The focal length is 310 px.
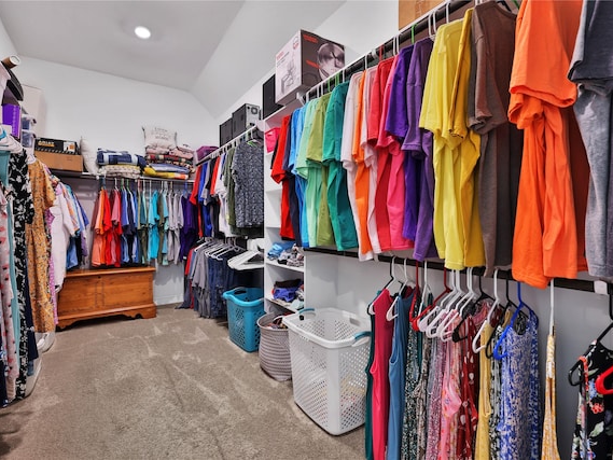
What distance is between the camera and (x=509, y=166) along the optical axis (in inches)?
39.9

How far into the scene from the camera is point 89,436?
5.22ft

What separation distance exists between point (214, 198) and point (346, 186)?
2.17 meters

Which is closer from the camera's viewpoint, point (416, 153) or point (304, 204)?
point (416, 153)

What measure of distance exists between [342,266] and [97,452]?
1.67 meters

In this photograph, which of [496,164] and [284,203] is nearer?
[496,164]

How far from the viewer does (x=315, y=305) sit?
7.04ft

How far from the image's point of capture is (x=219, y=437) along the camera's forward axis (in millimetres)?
1576

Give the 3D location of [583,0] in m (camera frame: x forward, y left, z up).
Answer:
(0.79, -0.70, 0.58)

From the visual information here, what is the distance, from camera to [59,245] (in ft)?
9.21

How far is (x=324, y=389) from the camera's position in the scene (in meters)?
1.60

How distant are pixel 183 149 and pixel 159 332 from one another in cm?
234

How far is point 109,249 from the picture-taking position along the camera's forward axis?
142 inches

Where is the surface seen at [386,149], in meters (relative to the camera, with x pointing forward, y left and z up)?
(1.33, -0.34, 0.34)

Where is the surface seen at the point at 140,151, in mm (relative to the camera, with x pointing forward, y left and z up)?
(4110, 2185, 1035)

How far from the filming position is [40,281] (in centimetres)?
203

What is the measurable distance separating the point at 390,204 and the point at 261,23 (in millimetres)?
2342

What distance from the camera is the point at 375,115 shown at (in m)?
1.33

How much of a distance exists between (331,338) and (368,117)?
4.63ft

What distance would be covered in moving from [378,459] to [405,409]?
0.28 metres

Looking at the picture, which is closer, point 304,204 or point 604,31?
point 604,31

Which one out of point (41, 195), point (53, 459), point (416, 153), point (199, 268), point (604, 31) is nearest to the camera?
point (604, 31)

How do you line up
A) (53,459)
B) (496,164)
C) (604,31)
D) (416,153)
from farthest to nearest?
1. (53,459)
2. (416,153)
3. (496,164)
4. (604,31)
